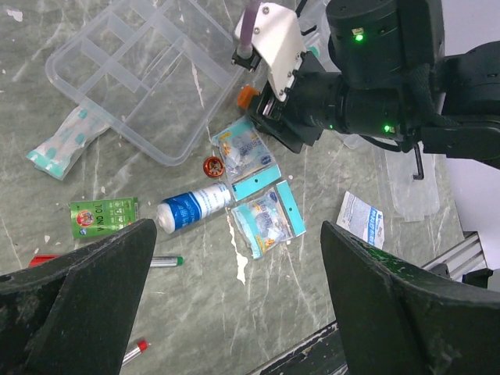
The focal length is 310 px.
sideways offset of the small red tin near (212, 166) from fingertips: left by 2in
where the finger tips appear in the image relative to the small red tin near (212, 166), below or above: below
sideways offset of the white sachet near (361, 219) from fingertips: right by 7in
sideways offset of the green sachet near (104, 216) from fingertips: left by 6in
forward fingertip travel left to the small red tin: 7in
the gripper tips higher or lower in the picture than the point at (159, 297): higher
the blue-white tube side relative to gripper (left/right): left
